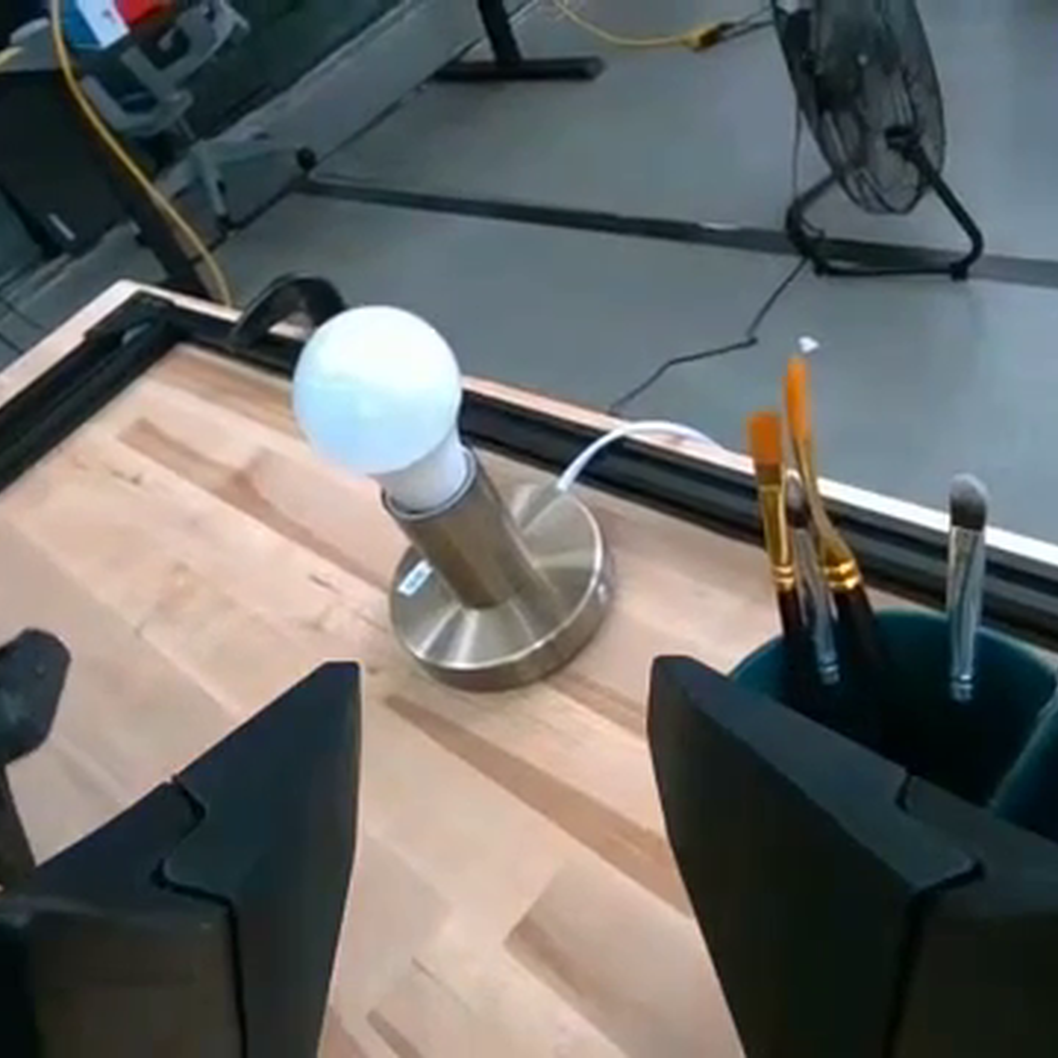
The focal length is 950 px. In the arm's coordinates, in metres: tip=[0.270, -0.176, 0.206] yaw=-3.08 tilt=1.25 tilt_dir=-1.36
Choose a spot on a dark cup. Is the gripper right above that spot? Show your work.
Dark cup: pixel (1015, 792)
Spot straight below the gripper: below the image
Error right in the image ≈ 0.068 m
Error up in the image ≈ 0.047 m
Image right, in the arm's axes = (cos(yaw), sin(yaw)) = (cos(-3.08), sin(-3.08)) = (-0.998, -0.062)
Image up, in the arm's axes = (-sin(yaw), cos(yaw)) = (0.062, -0.998)
Move = error right × image right + error up × image up = 0.068 × (-0.998, -0.062) + 0.047 × (0.062, -0.998) = (-0.065, -0.051) m
Target = tip + move = (0.270, -0.176) + (-0.065, -0.051) = (0.205, -0.227) m
Length of the move = √((-0.065)² + (-0.051)²) = 0.083 m
Lined up (within 0.02 m)? 0.083 ≥ 0.02, so no
